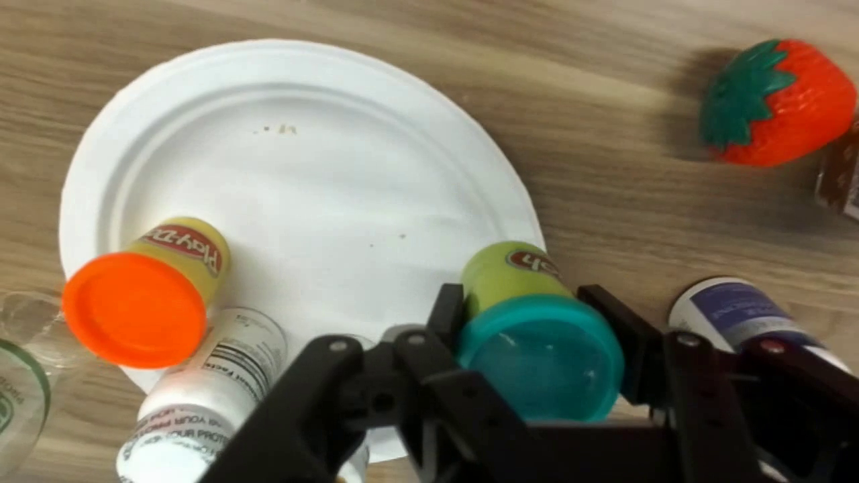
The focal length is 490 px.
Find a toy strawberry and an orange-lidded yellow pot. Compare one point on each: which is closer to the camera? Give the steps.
Toy strawberry: at (780, 103), depth ≈ 16.4 cm
Orange-lidded yellow pot: at (149, 296), depth ≈ 19.0 cm
Compare the depths: 16.4 < 19.0
Answer: toy strawberry
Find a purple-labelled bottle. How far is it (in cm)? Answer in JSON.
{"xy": [731, 314], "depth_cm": 21.3}
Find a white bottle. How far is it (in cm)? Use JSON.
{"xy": [211, 393], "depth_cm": 19.9}
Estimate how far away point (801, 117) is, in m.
0.164
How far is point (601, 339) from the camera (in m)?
0.139
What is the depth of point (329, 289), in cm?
24.7
